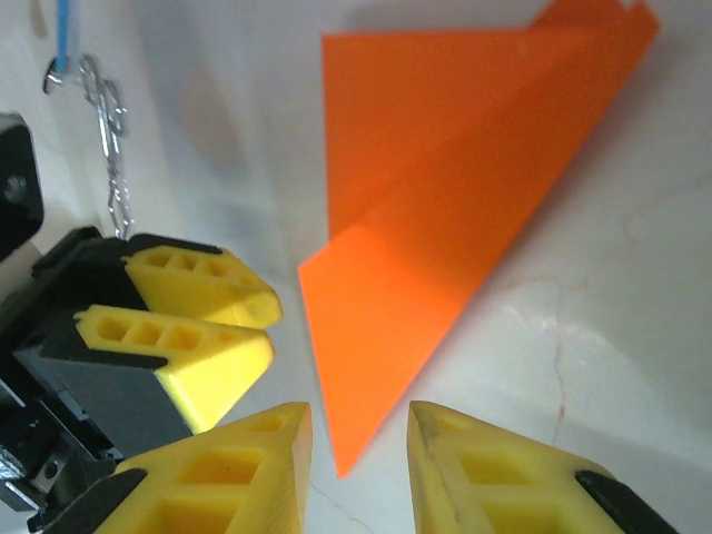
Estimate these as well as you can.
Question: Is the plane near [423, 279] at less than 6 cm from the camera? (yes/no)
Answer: no

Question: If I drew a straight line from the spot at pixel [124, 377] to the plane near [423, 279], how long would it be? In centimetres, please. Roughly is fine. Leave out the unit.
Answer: 10

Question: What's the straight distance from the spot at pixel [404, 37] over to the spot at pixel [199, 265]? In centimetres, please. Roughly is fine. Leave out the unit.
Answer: 12

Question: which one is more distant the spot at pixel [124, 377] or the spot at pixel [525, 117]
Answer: spot at pixel [124, 377]

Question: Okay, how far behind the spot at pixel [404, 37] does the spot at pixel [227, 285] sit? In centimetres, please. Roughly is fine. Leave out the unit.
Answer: 6

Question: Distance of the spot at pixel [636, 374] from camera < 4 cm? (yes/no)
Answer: no

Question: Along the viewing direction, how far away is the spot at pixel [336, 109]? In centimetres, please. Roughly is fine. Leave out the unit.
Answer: 15

